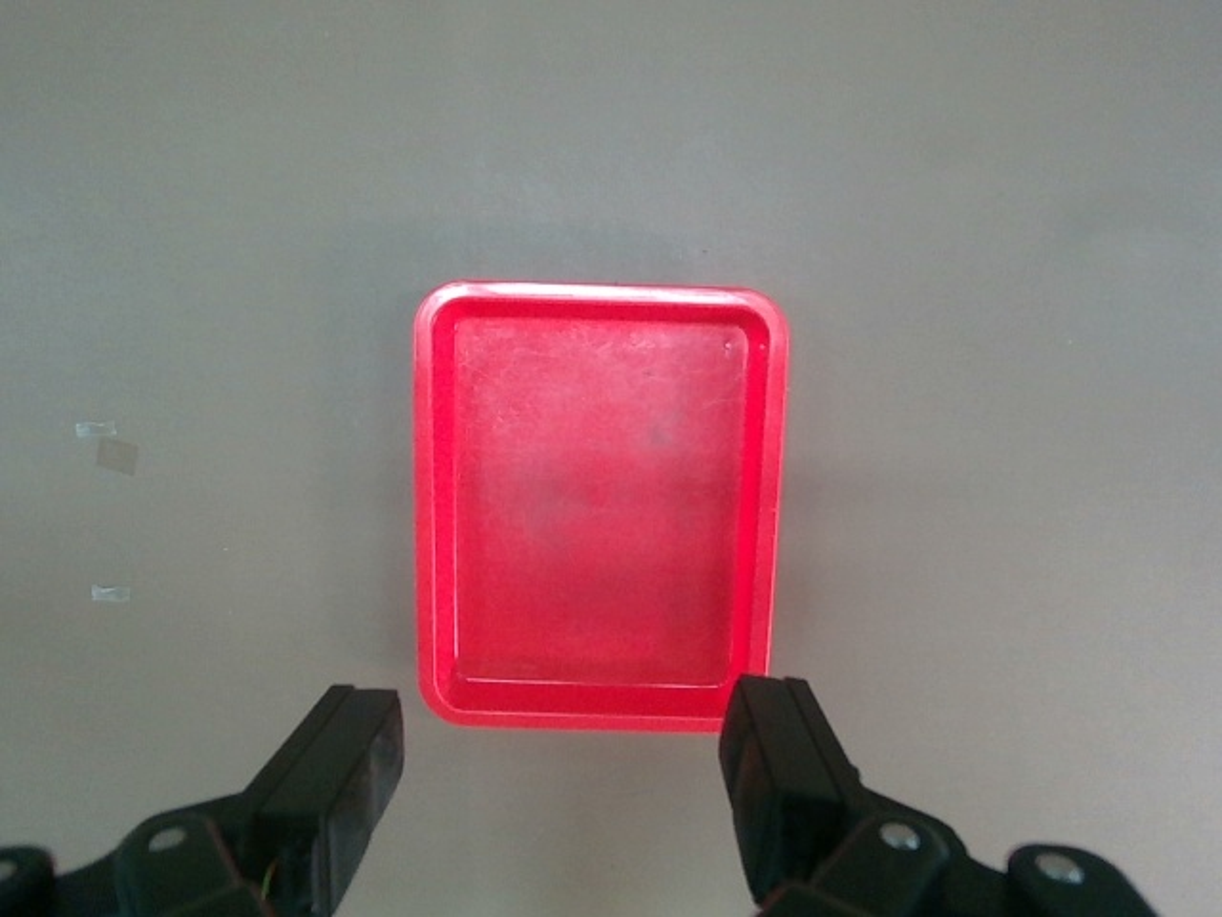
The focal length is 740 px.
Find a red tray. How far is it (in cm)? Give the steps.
Location: (600, 425)
Opposite edges: (590, 728), (602, 287)
Size in pixels = √((602 - 590)² + (728 - 287)²) = 441 px
True size ≈ 33.0 cm
Distance = focal length · true size / size in pixels = 740 · 33.0 / 441 = 55.4 cm
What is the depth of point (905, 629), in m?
0.580
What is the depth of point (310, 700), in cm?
59.1
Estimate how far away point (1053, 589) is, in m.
0.574
